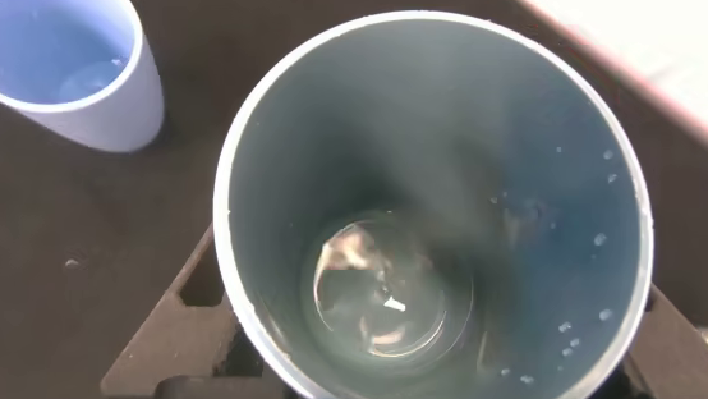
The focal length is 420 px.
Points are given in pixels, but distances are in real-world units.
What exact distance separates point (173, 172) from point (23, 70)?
9.9 centimetres

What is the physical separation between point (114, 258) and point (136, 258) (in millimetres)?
13

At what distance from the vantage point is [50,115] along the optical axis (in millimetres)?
201

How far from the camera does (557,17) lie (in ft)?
1.310

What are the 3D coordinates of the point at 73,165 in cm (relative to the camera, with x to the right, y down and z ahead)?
(-19.1, -2.3, 28.9)

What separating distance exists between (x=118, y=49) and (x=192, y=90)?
55 millimetres

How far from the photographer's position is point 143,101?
24.0 cm

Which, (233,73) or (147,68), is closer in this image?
(147,68)

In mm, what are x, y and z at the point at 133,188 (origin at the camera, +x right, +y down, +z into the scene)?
(-153, -8, 293)

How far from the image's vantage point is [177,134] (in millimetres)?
306

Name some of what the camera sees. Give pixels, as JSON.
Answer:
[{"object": "teal cup", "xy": [432, 212]}]

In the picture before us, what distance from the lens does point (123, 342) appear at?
272 millimetres

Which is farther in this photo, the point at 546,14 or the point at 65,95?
the point at 546,14

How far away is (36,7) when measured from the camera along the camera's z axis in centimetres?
21.9

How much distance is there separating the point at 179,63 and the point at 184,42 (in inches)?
0.70

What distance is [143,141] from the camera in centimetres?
28.5

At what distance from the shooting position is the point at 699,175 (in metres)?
0.404
